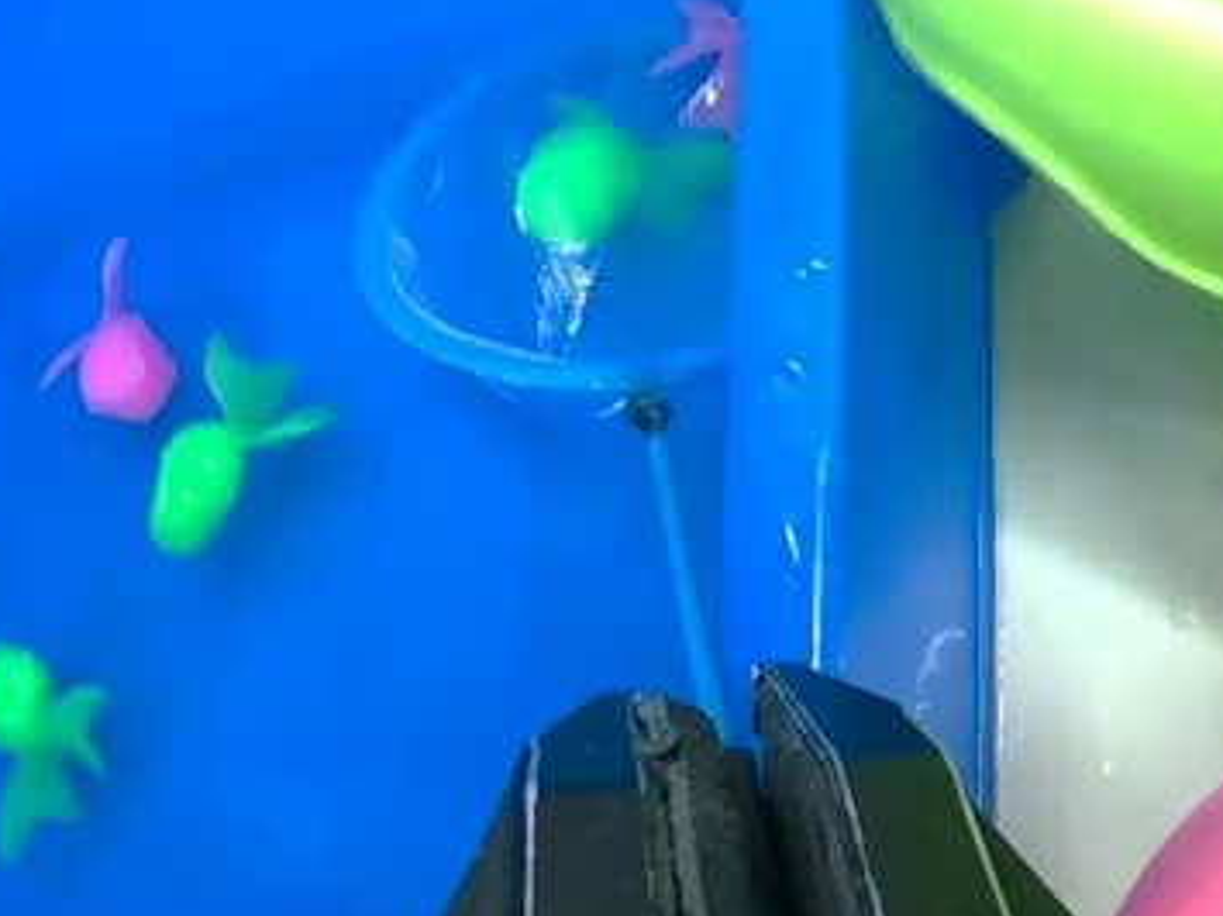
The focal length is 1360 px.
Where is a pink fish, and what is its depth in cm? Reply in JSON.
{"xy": [125, 373], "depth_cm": 23.6}
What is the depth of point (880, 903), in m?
0.064
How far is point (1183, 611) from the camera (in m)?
0.161
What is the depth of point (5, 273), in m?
0.273
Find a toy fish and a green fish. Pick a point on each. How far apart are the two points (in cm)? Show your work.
Toy fish: pixel (204, 459), depth ≈ 22.5 cm
Green fish: pixel (594, 177), depth ≈ 19.0 cm
Difference in the image plane ≈ 7.5 cm
Depth difference = 22.5 − 19.0 = 3.5 cm
Total distance = √(difference in the image plane² + depth difference²) = √(7.5² + 3.5²) = 8.3 cm
